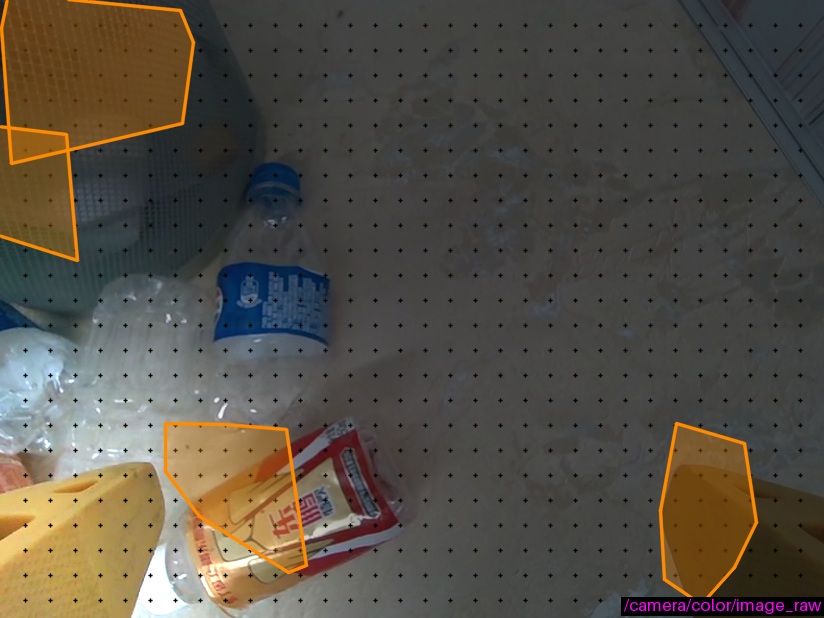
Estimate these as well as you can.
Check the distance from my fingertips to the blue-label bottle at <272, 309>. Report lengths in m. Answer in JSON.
{"value_m": 0.185}
